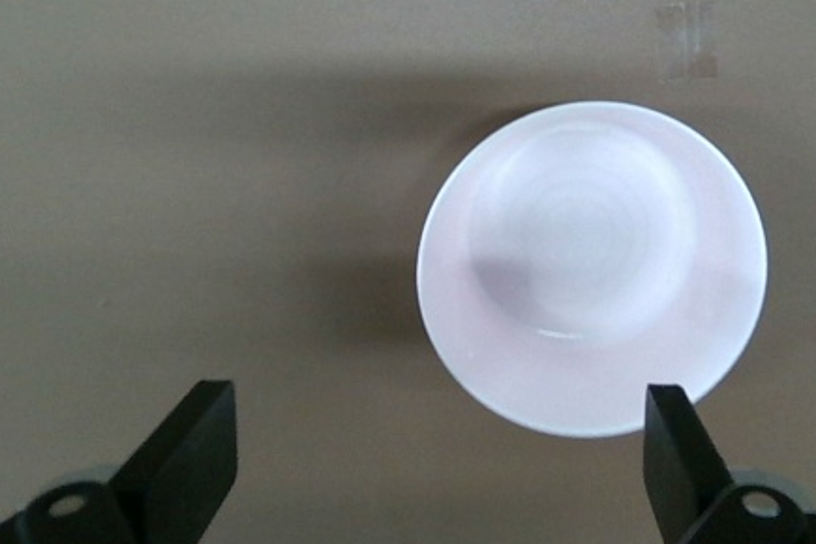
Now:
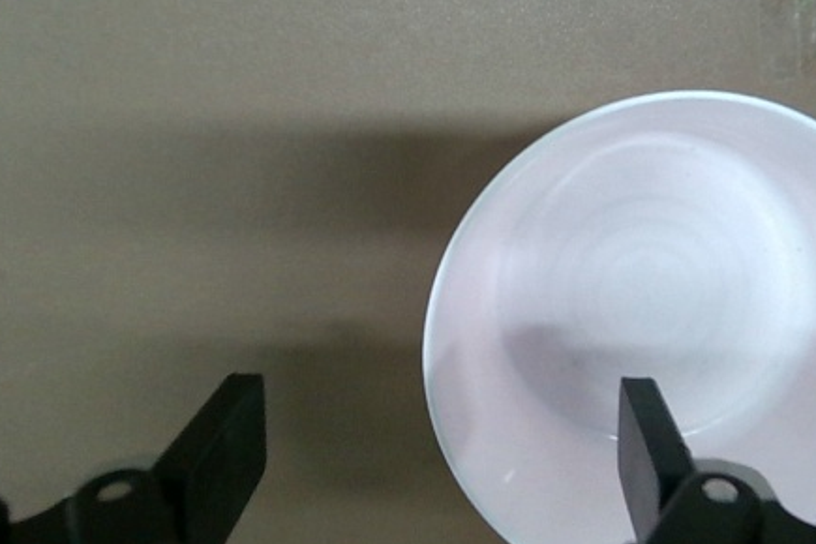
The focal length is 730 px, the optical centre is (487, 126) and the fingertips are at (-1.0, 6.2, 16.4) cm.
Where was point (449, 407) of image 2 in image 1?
[434, 312]
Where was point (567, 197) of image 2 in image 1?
[517, 166]
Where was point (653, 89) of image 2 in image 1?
[578, 96]
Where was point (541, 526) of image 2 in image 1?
[493, 385]
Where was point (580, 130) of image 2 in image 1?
[525, 121]
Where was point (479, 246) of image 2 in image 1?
[454, 201]
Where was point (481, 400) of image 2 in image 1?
[456, 305]
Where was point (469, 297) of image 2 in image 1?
[449, 238]
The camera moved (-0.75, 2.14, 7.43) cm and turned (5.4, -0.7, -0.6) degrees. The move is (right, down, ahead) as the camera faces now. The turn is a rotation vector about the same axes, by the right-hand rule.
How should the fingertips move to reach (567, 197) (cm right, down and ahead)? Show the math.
In image 1: (517, 166)
Lens distortion: small
Corrected for the turn = (517, 166) rotated by (-5.4, 0.7, 0.6) degrees = (525, 236)
Shift in x = 525 - 567 = -42 px
Pixels from centre = 525 - 487 = 38 px
Depth = (focal length * move right - pixels from centre * move ahead) / shift = (730 * (-0.75) - 38 * 7.43) / (-42) = (-547.5 - 282.34) / (-42) = -829.84 / (-42) = 19.8 cm
Right of the camera = (x - centre x) * depth / focal length = (567 - 487) * 19.8 / 730 = 2.2 cm
Down from the camera = (y - centre y) * depth / focal length = (197 - 126) * 19.8 / 730 = 1.9 cm
From the fingertips = (right, down, depth) - fingertips = (2.2, 1.9, 19.8) - (-1.0, 6.2, 16.4) = (3.2, -4.3, 3.4) cm
Would the fingertips close on that exact spot? no
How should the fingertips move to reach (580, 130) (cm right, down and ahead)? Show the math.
In image 1: (525, 121)
Lens distortion: small
Corrected for the turn = (525, 121) rotated by (-5.4, 0.7, 0.6) degrees = (534, 190)
Shift in y = 190 - 130 = 60 px
Pixels from centre = 190 - 126 = 64 px
Depth = (focal length * move down - pixels from centre * move ahead) / shift = (730 * 2.14 - 64 * 7.43) / 60 = (1562.2 - 475.52) / 60 = 1086.68 / 60 = 18.1 cm
Right of the camera = (x - centre x) * depth / focal length = (580 - 487) * 18.1 / 730 = 2.3 cm
Down from the camera = (y - centre y) * depth / focal length = (130 - 126) * 18.1 / 730 = 0.1 cm
From the fingertips = (right, down, depth) - fingertips = (2.3, 0.1, 18.1) - (-1.0, 6.2, 16.4) = (3.3, -6.1, 1.7) cm
Would the fingertips close on that exact spot? no
